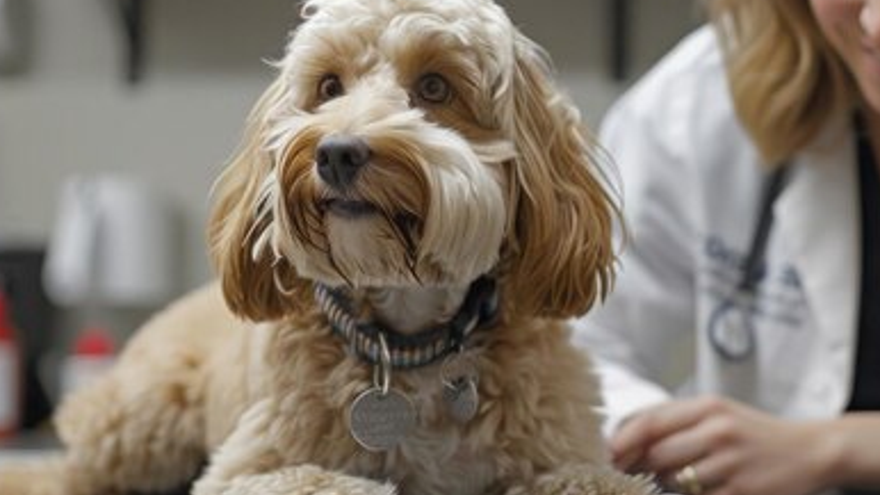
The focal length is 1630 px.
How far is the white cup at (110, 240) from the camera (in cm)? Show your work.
Opposite edges: (109, 174), (109, 307)
True size ≈ 22.5 cm
Apparent size = 307 - 174 = 133 px
Depth = focal length · true size / apparent size = 1630 · 22.5 / 133 = 275.8 cm
